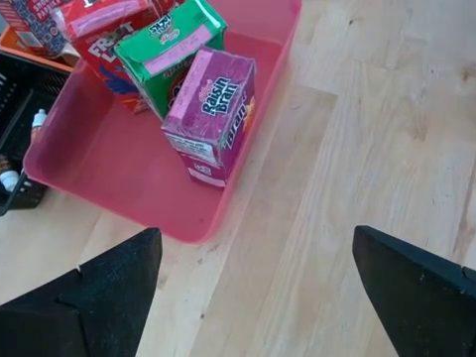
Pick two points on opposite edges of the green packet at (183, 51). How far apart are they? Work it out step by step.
Actual size ≈ 8.0 cm
Edges: (136, 84), (226, 23)
Size in the image = √((226 - 136)² + (84 - 23)²) = 109 px
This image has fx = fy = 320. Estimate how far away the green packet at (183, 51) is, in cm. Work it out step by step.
Depth = focal length × actual size / size in the image = 320 × 8.0 / 109 = 23.5 cm
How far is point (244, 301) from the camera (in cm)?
29.4
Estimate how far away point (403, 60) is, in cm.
33.8
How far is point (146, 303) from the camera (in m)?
0.091
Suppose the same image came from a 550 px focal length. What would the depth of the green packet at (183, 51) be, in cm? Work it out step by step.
Depth = focal length × actual size / size in the image = 550 × 8.0 / 109 = 40.4 cm
